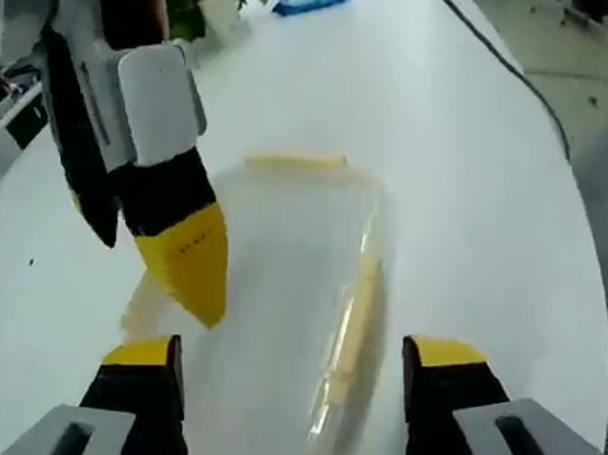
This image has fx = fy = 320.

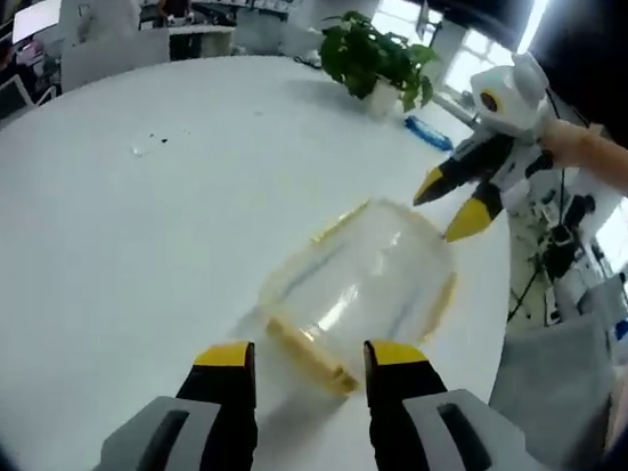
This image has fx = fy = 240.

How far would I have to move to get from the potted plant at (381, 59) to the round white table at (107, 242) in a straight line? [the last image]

approximately 25.9 inches

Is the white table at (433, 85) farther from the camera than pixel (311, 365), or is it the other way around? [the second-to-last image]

the white table at (433, 85)

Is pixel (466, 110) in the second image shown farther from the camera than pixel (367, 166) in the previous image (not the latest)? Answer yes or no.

yes

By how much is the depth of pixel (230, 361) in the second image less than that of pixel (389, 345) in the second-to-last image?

3.6 inches

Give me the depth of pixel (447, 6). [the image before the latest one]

approximately 17.9 inches

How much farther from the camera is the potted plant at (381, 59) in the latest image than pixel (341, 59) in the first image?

2.8 inches

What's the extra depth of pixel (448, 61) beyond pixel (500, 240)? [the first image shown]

approximately 5.6 inches

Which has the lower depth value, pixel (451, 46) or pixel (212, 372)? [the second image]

pixel (212, 372)

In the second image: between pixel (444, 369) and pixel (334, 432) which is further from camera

pixel (444, 369)

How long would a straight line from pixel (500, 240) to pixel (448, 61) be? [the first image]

approximately 10.4 inches

